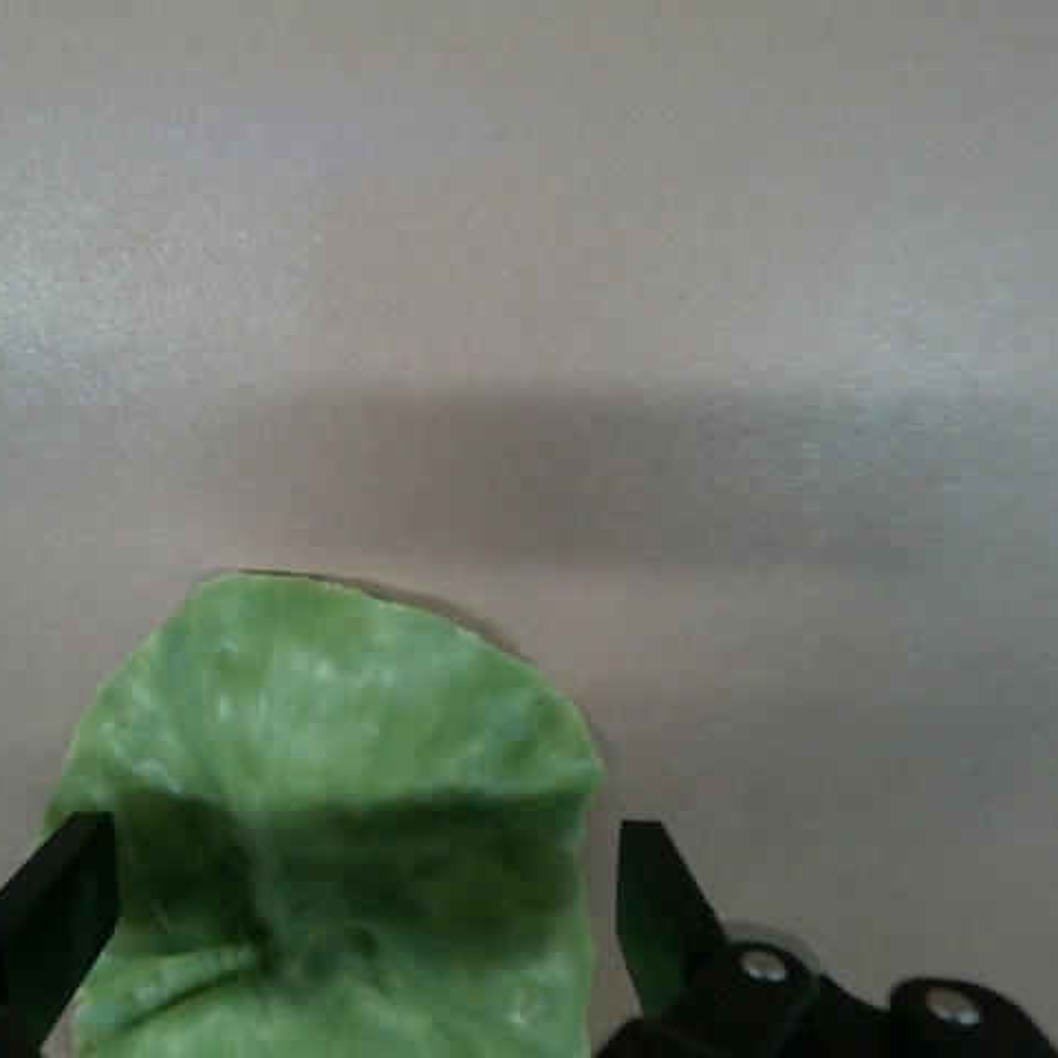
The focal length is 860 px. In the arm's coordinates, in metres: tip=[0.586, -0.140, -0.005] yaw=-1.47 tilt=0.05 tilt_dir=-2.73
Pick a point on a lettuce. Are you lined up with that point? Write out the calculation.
Lettuce: at (338, 827)
Going straight down, the gripper lands at: (367, 861)
Offset right in the image ≈ -0.004 m
Offset up in the image ≈ 0.017 m
Image right, in the arm's axes = (cos(yaw), sin(yaw)) = (cos(-1.47), sin(-1.47)) = (0.101, -0.995)
Image up, in the arm's axes = (-sin(yaw), cos(yaw)) = (0.995, 0.101)
Move = offset right * image right + offset up * image up = -0.004 * (0.101, -0.995) + 0.017 * (0.995, 0.101) = (0.017, 0.006) m
Goal = tip + move = (0.586, -0.140) + (0.017, 0.006) = (0.603, -0.134) m
Distance to move = sqrt(0.017^2 + 0.006^2) = 0.018 m
Lined up (within 0.02 m)? 0.018 < 0.02, so yes
